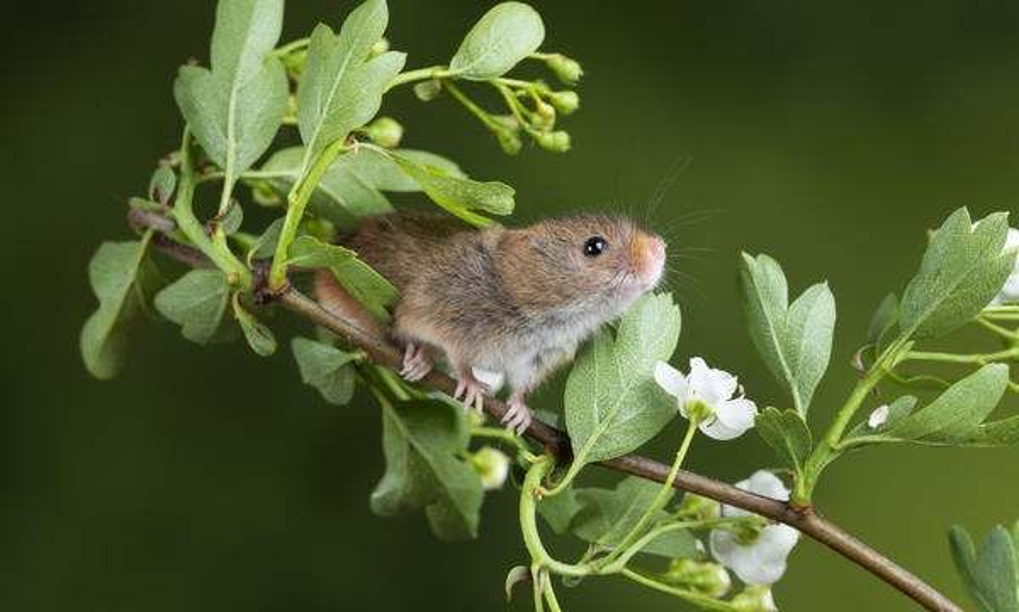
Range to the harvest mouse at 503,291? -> Roughly 39.7 centimeters.
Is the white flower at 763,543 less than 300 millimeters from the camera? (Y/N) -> N.
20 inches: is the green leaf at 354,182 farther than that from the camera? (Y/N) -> N.
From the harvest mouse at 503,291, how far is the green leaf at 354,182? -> Roughly 3.0 centimeters.
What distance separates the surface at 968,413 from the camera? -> Roughly 33.8 centimeters.
